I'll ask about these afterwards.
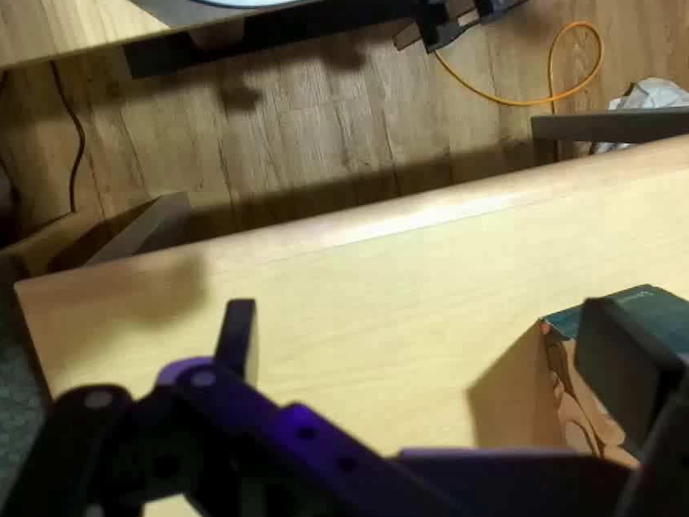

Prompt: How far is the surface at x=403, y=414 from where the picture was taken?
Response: 55.4 centimetres

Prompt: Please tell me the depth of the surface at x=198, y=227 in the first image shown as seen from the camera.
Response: 125.7 centimetres

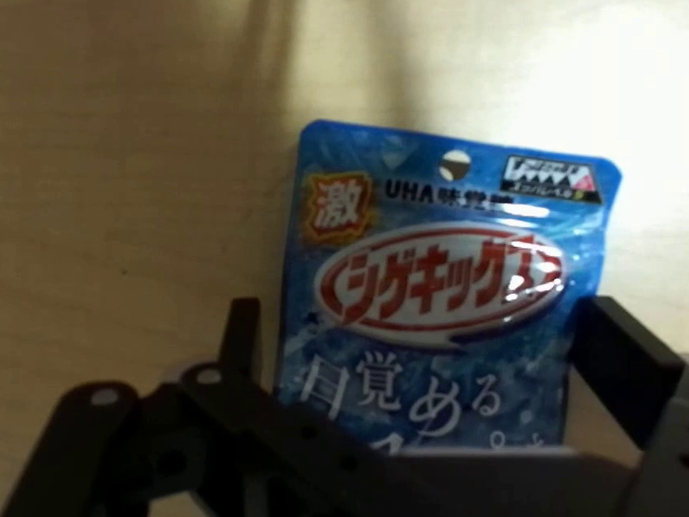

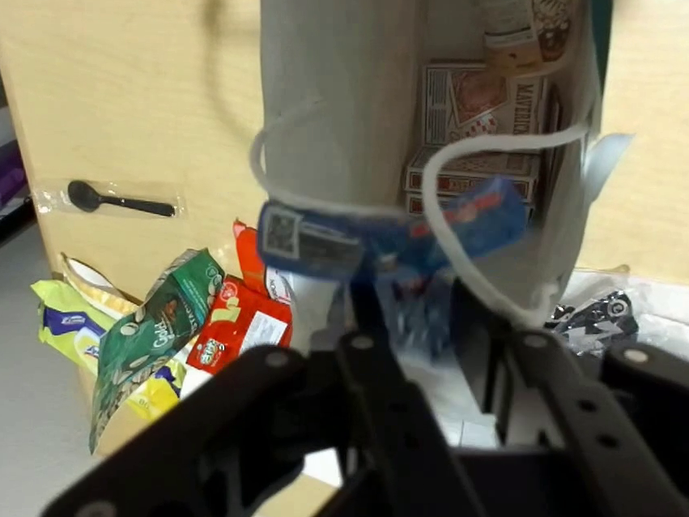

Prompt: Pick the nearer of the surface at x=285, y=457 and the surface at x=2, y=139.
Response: The surface at x=285, y=457

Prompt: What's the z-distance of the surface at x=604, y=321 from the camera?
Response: 47.6 centimetres

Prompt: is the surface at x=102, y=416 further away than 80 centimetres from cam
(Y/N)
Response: N

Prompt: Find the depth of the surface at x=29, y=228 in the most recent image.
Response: 142.9 centimetres

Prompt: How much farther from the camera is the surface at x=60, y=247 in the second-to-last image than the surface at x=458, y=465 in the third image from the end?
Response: 8.1 centimetres

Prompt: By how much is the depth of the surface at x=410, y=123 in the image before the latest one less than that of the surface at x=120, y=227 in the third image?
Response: 47.8 centimetres

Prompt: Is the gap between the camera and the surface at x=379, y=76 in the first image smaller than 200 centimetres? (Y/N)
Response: Y

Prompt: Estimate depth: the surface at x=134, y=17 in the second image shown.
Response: 17.6 centimetres

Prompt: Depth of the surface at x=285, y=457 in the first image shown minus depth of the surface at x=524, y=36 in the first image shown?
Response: -121.8 centimetres

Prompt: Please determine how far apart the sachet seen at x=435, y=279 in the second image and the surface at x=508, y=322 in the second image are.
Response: 2.2 centimetres

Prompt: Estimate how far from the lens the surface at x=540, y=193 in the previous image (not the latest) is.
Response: 16.3 centimetres

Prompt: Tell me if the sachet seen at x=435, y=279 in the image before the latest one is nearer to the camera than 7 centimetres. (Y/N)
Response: N

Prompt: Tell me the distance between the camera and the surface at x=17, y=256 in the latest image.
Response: 133.1 centimetres

